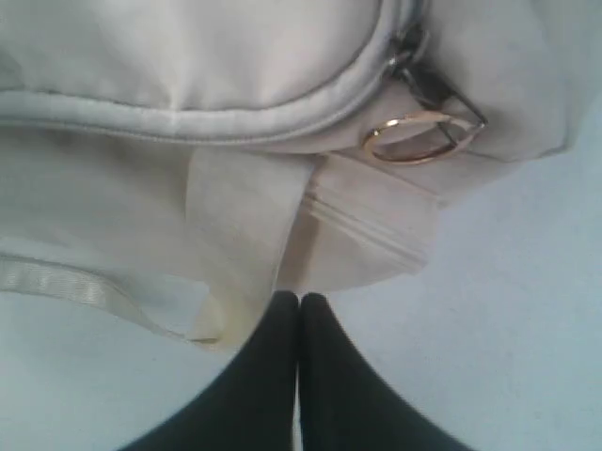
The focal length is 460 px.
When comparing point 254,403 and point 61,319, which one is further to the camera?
point 61,319

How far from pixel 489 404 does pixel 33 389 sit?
27.5 centimetres

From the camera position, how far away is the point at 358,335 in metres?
0.284

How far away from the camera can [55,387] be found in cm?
27.3

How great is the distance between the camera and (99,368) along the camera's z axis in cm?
27.3

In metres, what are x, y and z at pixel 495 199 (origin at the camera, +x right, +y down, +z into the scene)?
(0.117, -0.004, 0.280)

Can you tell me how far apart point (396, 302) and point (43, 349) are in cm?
20.9

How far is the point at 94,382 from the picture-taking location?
27.4cm

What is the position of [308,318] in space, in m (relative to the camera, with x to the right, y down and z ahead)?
(0.002, 0.024, 0.100)

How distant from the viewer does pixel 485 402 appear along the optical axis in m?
0.294

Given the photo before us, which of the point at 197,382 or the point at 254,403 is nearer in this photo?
the point at 254,403

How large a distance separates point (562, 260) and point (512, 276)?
0.032 metres

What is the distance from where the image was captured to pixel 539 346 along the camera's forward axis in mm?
291

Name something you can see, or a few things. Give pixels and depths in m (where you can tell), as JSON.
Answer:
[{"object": "webbing strap", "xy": [235, 226]}, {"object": "table", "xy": [499, 310], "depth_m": 0.287}]

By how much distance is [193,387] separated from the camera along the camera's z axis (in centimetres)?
27.7

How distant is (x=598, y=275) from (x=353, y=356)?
0.872ft

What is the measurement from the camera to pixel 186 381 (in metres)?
0.276
